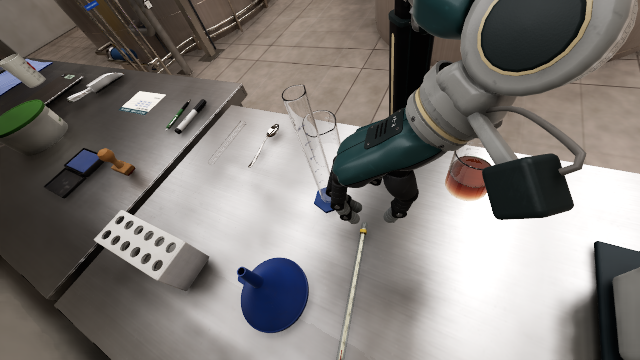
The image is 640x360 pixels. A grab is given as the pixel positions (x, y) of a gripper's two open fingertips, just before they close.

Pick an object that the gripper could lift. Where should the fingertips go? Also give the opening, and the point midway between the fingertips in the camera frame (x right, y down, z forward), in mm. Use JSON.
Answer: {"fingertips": [[131, 269], [165, 226]], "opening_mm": 89, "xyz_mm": [-317, 124, 478]}

